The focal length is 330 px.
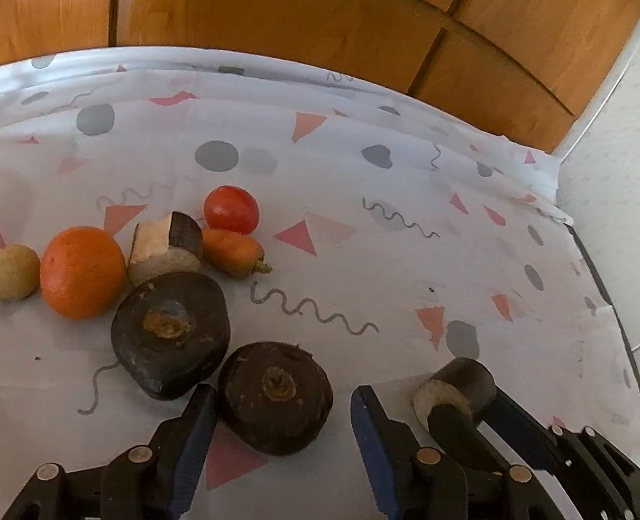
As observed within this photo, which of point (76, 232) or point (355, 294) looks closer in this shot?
point (76, 232)

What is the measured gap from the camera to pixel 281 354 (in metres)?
0.116

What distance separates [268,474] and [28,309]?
12.9 centimetres

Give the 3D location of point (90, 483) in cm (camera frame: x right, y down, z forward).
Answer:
(-5.8, 5.6, 5.2)

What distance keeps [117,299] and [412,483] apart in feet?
0.412

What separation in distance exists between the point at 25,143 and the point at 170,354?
21.3 centimetres

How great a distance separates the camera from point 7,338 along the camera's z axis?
89 mm

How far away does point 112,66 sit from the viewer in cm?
25.8

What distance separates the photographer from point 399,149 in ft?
0.932

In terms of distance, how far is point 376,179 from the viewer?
264mm

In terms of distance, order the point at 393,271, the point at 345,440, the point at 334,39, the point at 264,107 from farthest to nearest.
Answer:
the point at 334,39 → the point at 264,107 → the point at 393,271 → the point at 345,440

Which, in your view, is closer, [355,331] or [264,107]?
[355,331]

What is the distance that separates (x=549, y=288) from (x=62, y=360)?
0.400 m

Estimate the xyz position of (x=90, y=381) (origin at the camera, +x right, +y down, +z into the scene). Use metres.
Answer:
(-0.090, 0.045, 0.097)

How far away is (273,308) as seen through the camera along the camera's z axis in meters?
0.155

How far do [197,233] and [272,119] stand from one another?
13.9 centimetres

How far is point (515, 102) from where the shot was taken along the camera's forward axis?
1.425 feet

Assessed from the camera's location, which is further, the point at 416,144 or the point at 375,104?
the point at 375,104

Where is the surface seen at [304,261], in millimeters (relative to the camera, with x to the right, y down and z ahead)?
(-8, 1, 182)

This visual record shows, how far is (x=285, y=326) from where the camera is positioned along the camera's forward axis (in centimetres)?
15.1

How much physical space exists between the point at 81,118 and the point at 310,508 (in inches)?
10.98

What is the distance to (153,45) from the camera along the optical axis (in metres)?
0.279

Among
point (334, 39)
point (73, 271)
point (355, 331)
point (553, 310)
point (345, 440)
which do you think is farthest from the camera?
point (334, 39)
